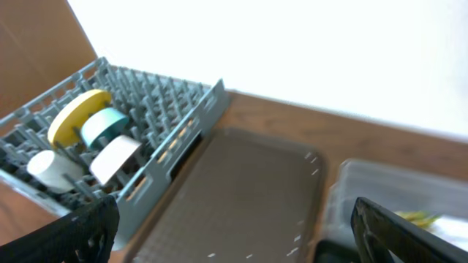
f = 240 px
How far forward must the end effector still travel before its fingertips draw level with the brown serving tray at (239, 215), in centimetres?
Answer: 29.3
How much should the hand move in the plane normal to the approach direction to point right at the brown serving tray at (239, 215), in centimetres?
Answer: 1.3 right / 28.5 down
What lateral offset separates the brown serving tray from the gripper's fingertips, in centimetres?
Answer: 1.3 right
